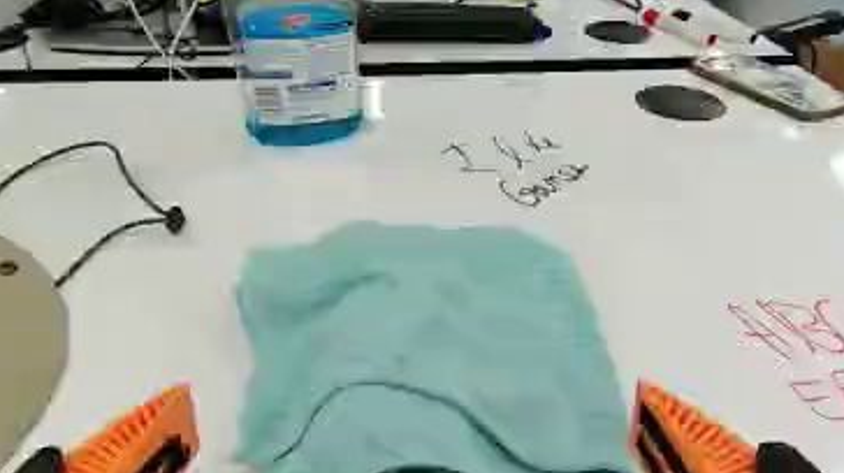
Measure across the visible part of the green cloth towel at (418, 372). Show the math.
Actual span ≈ 18.8 cm
Opposite edges: (246, 393), (603, 350)
Span in pixels = √((603 - 246)² + (393 - 350)²) = 360 px
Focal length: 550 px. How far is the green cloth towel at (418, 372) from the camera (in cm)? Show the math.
Distance = focal length · actual span / span in pixels = 550 · 18.8 / 360 = 28.7 cm
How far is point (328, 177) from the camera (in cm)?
46.1
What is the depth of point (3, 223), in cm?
38.1
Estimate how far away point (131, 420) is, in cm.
15.1
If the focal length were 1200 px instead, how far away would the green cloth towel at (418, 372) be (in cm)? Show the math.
Distance = focal length · actual span / span in pixels = 1200 · 18.8 / 360 = 62.7 cm
